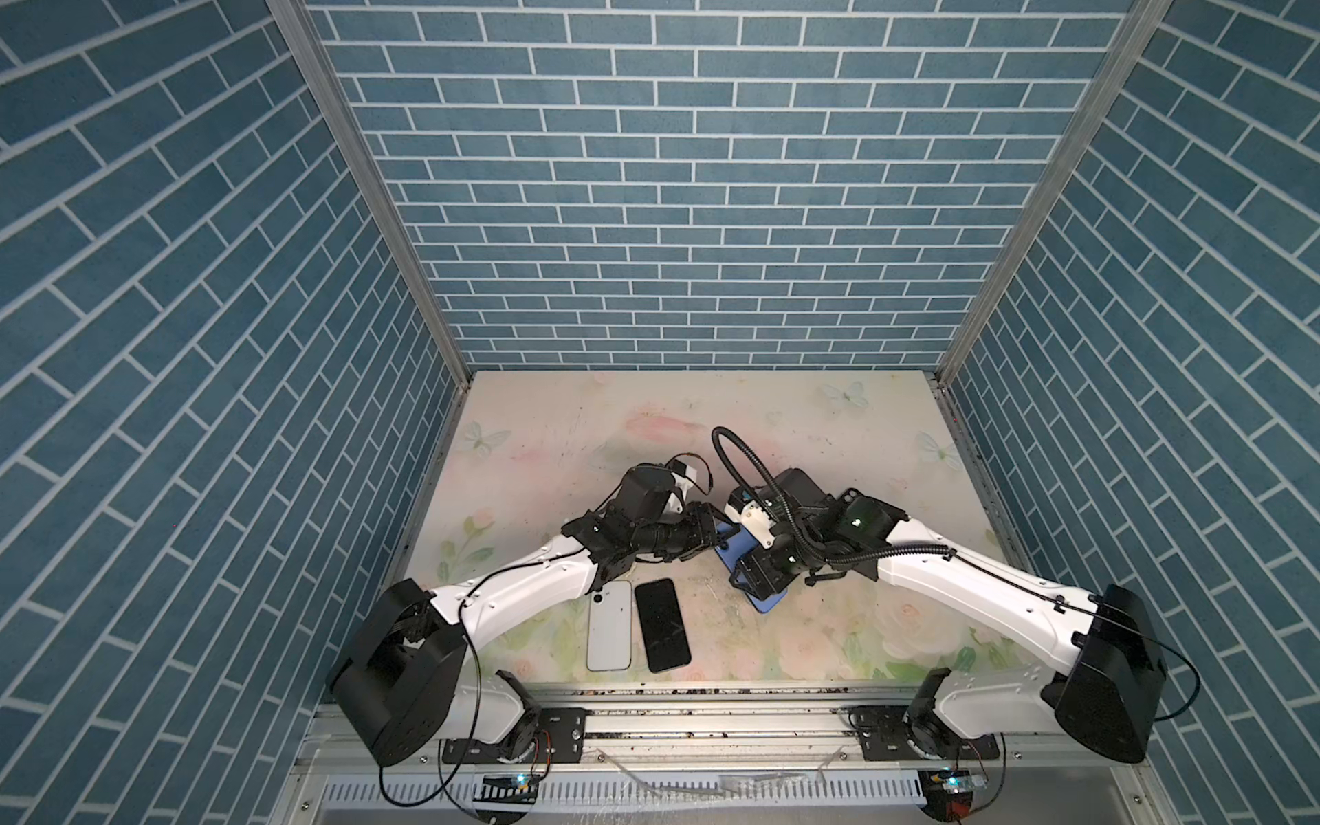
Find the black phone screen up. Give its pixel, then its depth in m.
(658, 604), 0.893 m
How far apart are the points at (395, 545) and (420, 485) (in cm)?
14.4
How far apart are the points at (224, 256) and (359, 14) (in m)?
0.41
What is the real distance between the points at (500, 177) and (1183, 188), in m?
1.03
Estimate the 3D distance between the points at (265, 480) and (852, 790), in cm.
91.2
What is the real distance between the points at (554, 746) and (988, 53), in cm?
121.8
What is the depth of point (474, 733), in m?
0.58
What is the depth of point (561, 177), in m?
0.90
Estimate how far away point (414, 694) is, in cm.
41.3
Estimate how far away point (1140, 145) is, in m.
0.74
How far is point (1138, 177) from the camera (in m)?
0.76
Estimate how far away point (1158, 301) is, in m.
0.71
